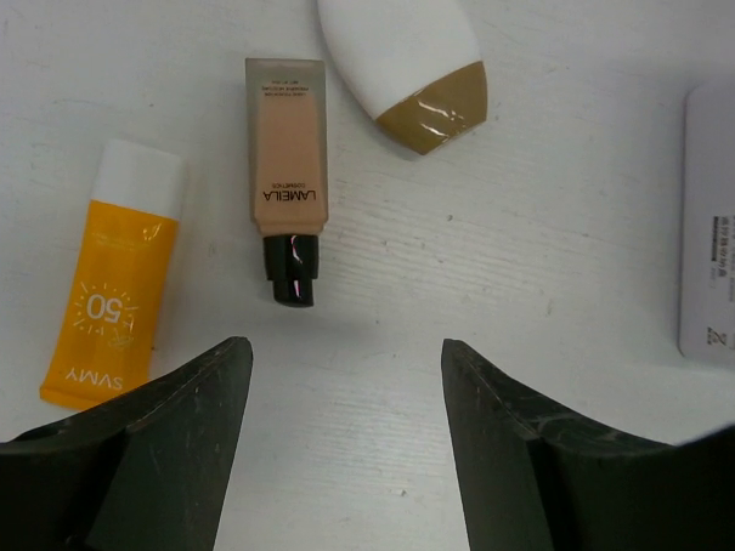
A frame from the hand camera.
Input: With columns numbered from the left edge, is the column shift that would bring the white box seen at (719,260) to the centre positive or negative?
Output: negative
Input: Which side of the frame should the arm head for if it wants to avoid the white box seen at (719,260): left or right?
Output: left
